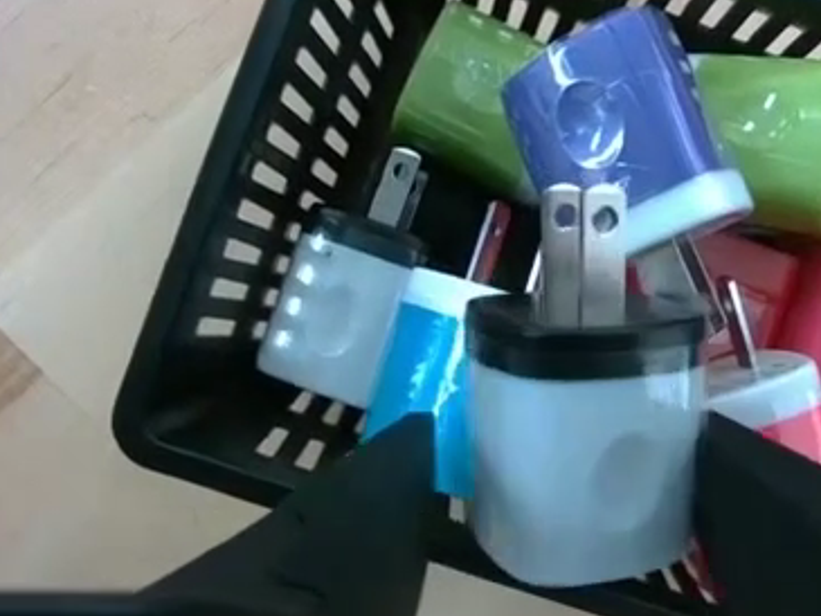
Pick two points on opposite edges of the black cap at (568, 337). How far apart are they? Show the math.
Real size ≈ 3.0 cm
Edges: (468, 337), (705, 337)
Apparent size = 705 - 468 = 237 px
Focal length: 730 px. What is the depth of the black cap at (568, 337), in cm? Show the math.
Distance = focal length × real size / apparent size = 730 × 3.0 / 237 = 9.2 cm
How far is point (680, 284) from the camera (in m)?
0.12
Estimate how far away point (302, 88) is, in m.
0.13
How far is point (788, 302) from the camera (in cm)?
14.4
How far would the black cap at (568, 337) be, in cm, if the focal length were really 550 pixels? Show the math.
Distance = focal length × real size / apparent size = 550 × 3.0 / 237 = 7.0 cm
